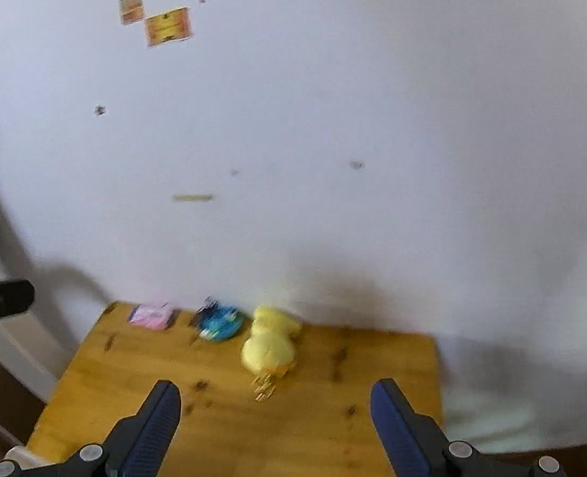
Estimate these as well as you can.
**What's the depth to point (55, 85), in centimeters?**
The depth is 37.5 centimeters.

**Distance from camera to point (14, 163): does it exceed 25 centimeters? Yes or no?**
Yes

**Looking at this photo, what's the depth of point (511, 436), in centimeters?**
The camera is 68.2 centimeters from point (511, 436).

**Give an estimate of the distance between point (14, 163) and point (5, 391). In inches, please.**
Just about 29.3 inches.

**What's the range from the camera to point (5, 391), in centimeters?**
About 65.1 centimeters.

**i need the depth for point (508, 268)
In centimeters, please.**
Looks like 42.3 centimeters.

